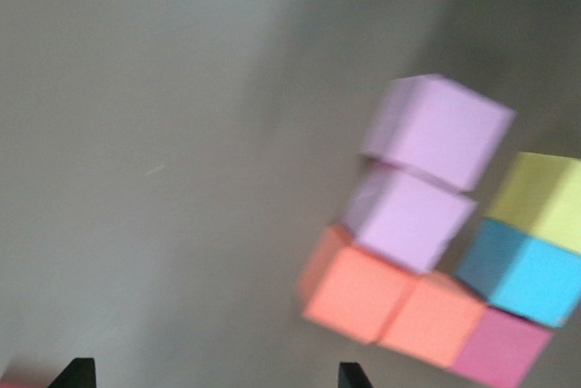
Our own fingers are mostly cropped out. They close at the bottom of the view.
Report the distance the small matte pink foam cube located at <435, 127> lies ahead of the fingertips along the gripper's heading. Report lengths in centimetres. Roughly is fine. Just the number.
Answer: 12
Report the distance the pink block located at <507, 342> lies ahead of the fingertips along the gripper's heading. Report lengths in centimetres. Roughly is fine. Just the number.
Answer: 15
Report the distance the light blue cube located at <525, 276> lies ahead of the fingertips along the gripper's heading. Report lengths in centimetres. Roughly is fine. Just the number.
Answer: 14
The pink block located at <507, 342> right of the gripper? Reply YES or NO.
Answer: YES
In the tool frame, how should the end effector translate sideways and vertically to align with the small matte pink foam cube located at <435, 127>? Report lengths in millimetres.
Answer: right by 139, then up by 119
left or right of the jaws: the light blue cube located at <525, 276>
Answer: right
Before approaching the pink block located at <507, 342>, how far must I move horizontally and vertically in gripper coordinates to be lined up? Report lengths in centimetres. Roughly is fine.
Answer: right by 22, then down by 4
